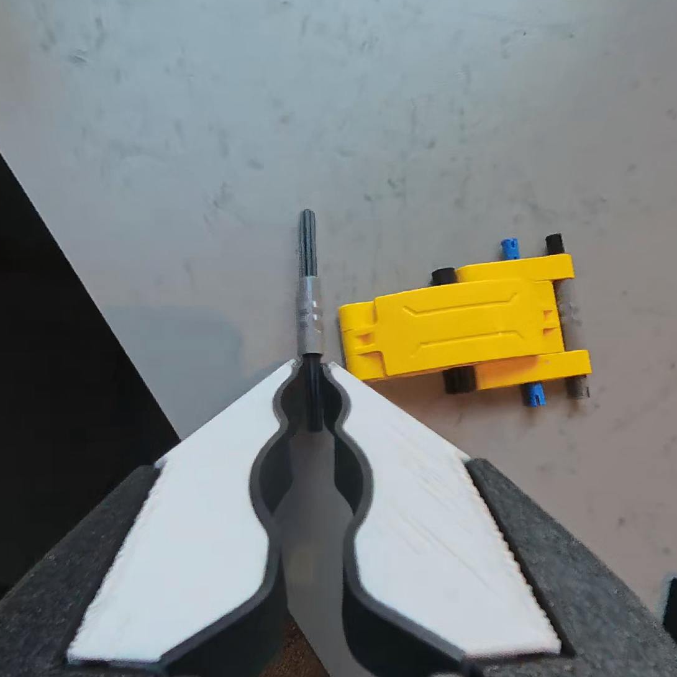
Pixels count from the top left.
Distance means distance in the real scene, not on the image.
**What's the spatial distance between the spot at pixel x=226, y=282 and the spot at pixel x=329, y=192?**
2 inches

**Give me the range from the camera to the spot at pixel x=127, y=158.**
6 inches

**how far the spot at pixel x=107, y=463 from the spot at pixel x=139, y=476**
6 inches

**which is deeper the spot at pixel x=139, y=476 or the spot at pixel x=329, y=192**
the spot at pixel x=329, y=192

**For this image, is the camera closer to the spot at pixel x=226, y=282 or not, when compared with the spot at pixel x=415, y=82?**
yep

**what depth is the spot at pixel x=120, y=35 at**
7 inches

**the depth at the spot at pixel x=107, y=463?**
9 inches

